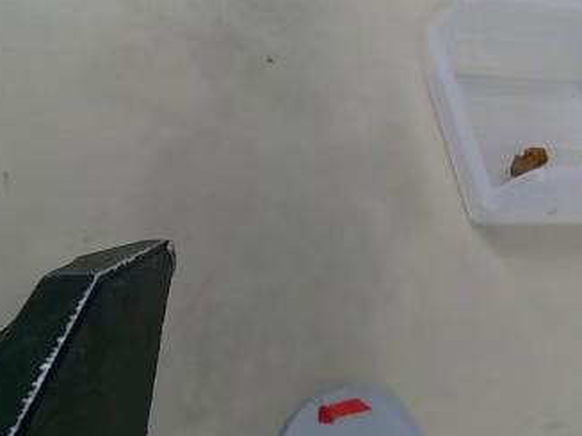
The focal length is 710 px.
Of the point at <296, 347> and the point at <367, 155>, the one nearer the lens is the point at <296, 347>.
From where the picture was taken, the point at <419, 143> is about 30.4 centimetres away.
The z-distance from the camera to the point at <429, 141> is 30.5 centimetres.
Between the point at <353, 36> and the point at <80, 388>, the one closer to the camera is the point at <80, 388>.
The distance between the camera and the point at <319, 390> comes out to 23.1 centimetres.
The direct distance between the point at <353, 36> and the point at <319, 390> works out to 17.6 centimetres.
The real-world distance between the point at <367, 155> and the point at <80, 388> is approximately 23.3 centimetres.
